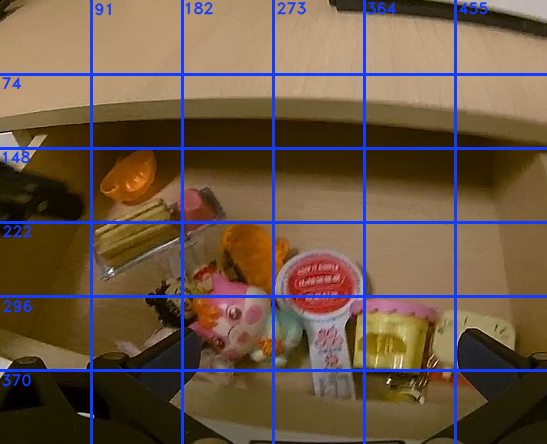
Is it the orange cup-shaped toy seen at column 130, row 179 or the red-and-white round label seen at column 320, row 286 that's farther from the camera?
orange cup-shaped toy
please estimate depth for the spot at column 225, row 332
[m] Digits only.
0.214
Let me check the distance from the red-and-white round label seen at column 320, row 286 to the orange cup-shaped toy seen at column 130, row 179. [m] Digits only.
0.191
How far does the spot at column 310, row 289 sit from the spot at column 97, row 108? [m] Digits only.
0.195
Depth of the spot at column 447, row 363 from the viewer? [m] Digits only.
0.198
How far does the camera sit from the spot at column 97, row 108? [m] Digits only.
0.256
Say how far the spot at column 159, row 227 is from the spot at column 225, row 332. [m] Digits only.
0.100
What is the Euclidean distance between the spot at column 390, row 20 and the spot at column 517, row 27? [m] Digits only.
0.114
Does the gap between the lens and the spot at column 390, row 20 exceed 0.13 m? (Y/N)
Y
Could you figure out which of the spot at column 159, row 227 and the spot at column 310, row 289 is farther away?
spot at column 159, row 227
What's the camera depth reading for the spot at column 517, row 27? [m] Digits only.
0.262
